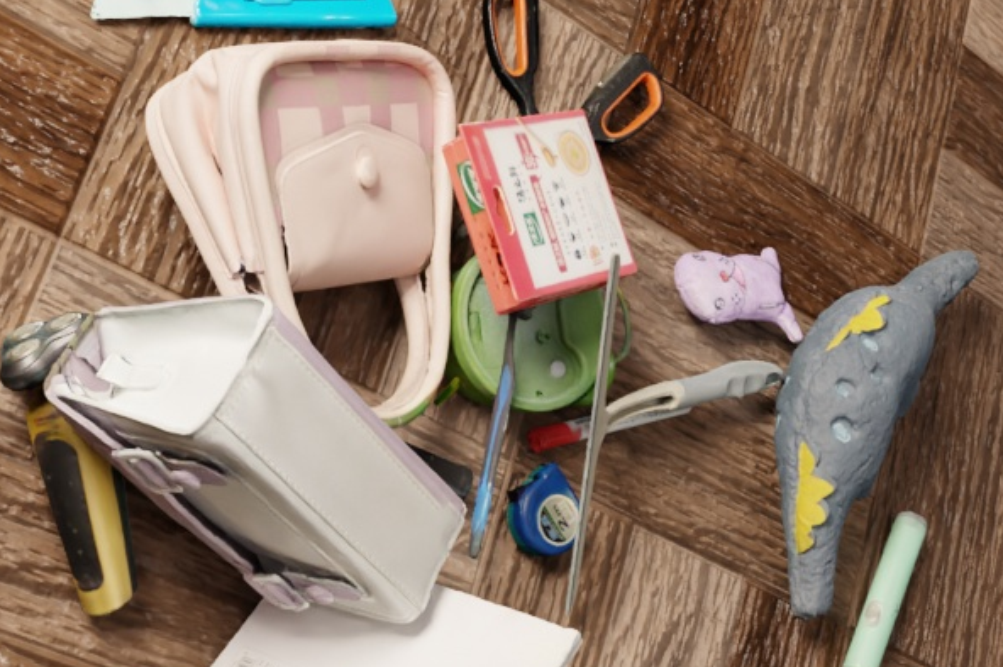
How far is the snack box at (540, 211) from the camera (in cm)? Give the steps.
Opposite edges: (507, 118), (567, 296)
Actual span across the view ≈ 11.8 cm
Apparent span = √((567 − 507)² + (296 − 118)²) = 188 px
Focal length ≈ 1550 px
Depth = focal length × actual span ÷ apparent span = 1550 × 11.8 ÷ 188 = 97.3 cm
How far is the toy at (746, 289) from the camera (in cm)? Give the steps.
Opposite edges: (676, 261), (802, 339)
Actual span across the view ≈ 11.1 cm
Apparent span = √((802 − 676)² + (339 − 261)²) = 148 px
Depth = focal length × actual span ÷ apparent span = 1550 × 11.1 ÷ 148 = 116.2 cm
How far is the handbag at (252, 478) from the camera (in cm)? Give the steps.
Opposite edges: (105, 308), (417, 619)
Actual span across the view ≈ 23.8 cm
Apparent span = √((417 − 105)² + (619 − 308)²) = 441 px
Depth = focal length × actual span ÷ apparent span = 1550 × 23.8 ÷ 441 = 83.7 cm
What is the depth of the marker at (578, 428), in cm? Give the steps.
Opposite edges: (529, 450), (687, 408)
Actual span across the view ≈ 11.5 cm
Apparent span = √((687 − 529)² + (450 − 408)²) = 163 px
Depth = focal length × actual span ÷ apparent span = 1550 × 11.5 ÷ 163 = 109.4 cm
